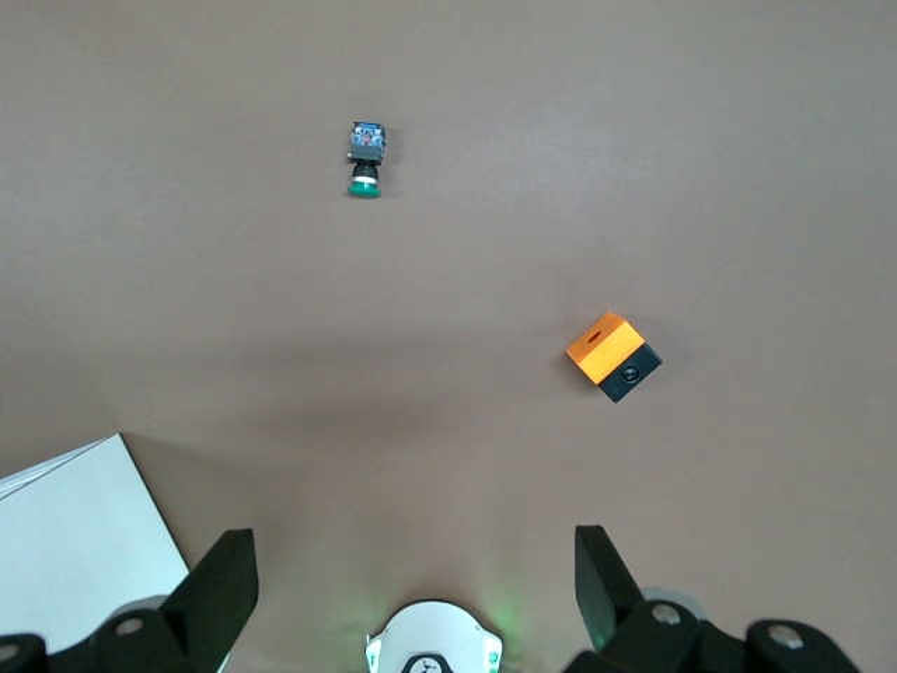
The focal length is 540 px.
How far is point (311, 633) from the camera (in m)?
0.76
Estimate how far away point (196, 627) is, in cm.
11.6
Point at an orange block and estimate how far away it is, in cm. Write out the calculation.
Position in the image: (611, 340)
Edges: (581, 368), (629, 324)
Size in pixels = √((629 - 581)² + (368 - 324)²) = 65 px
Real size ≈ 7.0 cm
Distance from the camera = focal length × real size / size in pixels = 540 × 7.0 / 65 = 58.2 cm
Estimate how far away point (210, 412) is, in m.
0.70
